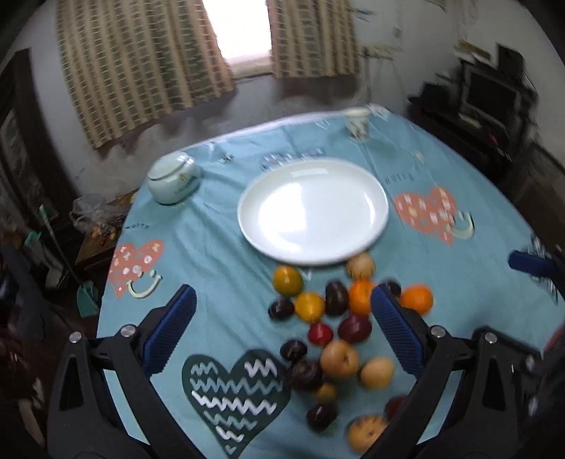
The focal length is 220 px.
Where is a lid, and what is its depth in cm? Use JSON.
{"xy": [169, 163], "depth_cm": 44.4}
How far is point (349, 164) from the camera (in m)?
0.413
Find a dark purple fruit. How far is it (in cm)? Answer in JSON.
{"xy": [336, 292], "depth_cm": 24.1}
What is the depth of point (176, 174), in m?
0.435
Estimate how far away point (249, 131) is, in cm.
67.5
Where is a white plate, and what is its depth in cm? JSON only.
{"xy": [310, 212], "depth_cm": 38.1}
